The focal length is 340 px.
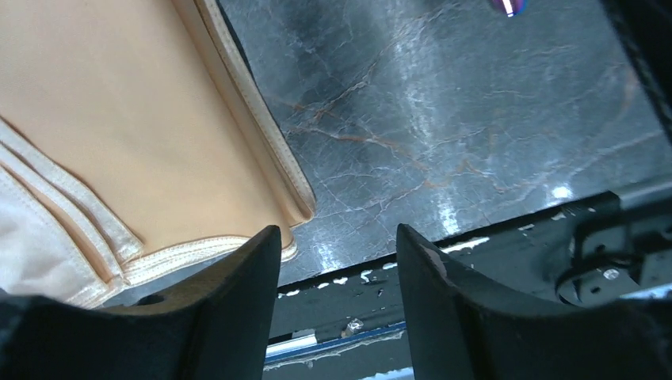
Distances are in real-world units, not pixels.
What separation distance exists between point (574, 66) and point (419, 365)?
147 millimetres

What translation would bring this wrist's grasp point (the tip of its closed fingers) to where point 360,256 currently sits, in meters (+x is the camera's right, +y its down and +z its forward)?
(0.014, 0.021, 0.063)

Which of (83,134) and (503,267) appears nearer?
(83,134)

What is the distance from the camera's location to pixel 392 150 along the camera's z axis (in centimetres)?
17.4

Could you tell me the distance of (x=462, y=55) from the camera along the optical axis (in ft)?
0.494

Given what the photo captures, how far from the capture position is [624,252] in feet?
0.693

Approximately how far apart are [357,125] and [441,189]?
0.060 m

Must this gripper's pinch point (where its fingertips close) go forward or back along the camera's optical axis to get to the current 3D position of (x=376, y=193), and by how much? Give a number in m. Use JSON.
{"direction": "forward", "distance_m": 0.038}

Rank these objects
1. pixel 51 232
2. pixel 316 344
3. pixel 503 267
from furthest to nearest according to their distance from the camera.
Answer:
pixel 316 344
pixel 503 267
pixel 51 232

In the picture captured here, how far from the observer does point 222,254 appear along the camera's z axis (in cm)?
20.6

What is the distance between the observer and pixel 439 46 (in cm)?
14.8

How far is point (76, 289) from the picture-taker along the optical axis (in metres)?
0.212

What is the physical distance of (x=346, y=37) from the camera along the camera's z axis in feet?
0.473

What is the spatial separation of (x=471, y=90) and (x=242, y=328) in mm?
138

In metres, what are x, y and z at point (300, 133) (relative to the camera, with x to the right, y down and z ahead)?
(-0.020, -0.028, 0.166)

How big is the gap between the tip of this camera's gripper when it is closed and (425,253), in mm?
50

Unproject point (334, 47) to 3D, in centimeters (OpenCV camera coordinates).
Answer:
(-0.3, -6.2, 14.6)

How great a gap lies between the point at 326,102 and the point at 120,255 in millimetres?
153

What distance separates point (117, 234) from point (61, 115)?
0.231ft

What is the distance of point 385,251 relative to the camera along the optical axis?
0.691 feet

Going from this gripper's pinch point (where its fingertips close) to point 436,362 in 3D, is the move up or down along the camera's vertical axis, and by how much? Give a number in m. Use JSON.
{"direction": "down", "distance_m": 0.027}

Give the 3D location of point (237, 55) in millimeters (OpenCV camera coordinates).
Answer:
(-44, -58, 146)

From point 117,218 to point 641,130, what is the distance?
28.2 cm

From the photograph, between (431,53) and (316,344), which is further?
(316,344)

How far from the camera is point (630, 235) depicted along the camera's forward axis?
0.204m

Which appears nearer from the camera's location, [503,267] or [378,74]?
[378,74]

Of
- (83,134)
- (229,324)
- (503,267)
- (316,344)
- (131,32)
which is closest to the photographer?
(229,324)
